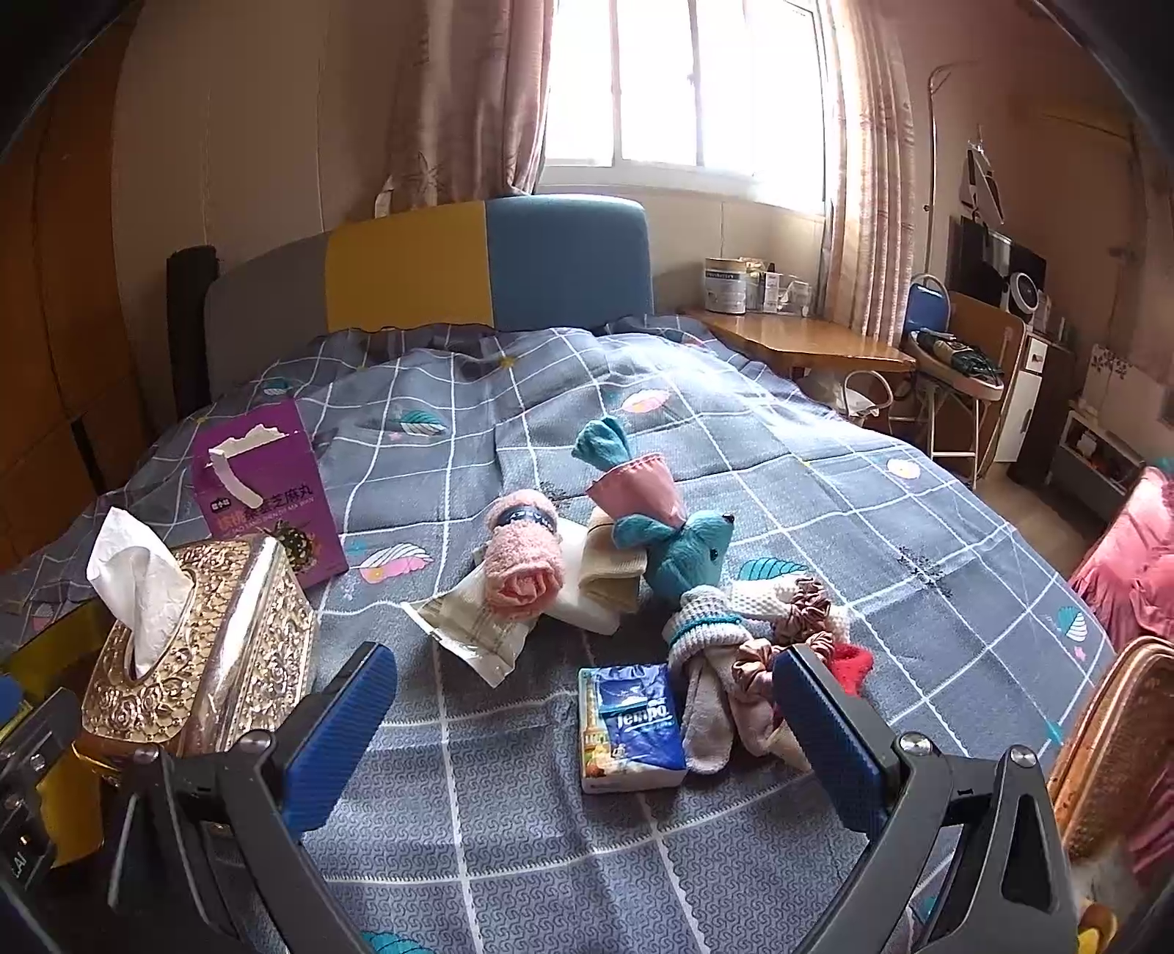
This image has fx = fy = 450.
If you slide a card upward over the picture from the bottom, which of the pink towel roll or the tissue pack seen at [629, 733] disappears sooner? the tissue pack
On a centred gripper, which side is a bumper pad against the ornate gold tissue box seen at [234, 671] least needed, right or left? right
